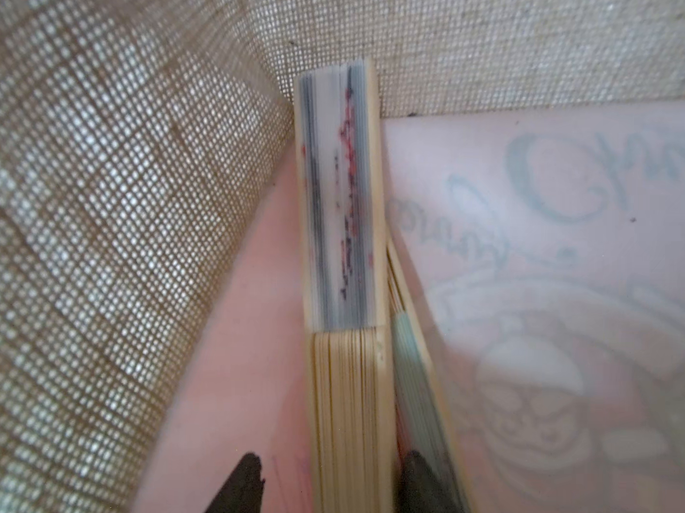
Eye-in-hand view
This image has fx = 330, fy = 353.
How far does the point at 433,342 lie from the point of view of this shot, in metres?

0.116

At what distance from the camera does the point at 1,205 appear, in metres?

0.070

Tell me how far into the scene the point at 352,87 sits, measured from the camera. (Unit: metres)

0.126

Ranking the point at 323,87 and the point at 1,267 by distance from the camera, which comes out farther?

point at 323,87

Compute the depth of the point at 647,209 in camera coordinates. (Unit: metres)

0.109

What is the direct line distance between the point at 647,209 and the point at 1,205, in metres?

0.177

